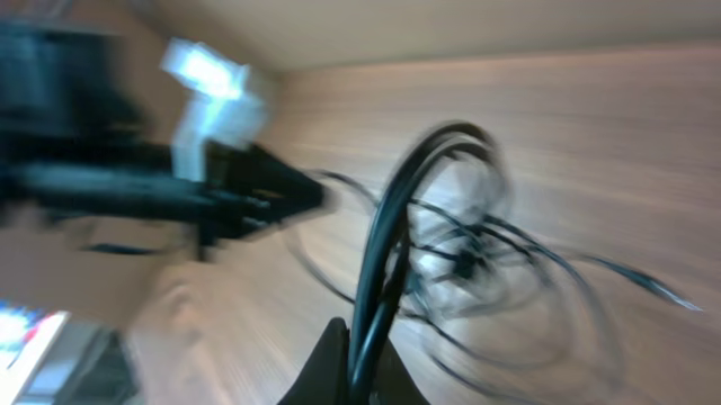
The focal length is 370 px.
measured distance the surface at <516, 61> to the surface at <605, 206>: 243 mm
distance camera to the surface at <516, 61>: 489 mm
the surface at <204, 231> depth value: 257 mm
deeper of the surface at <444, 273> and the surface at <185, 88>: The surface at <185, 88>
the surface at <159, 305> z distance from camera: 859 mm
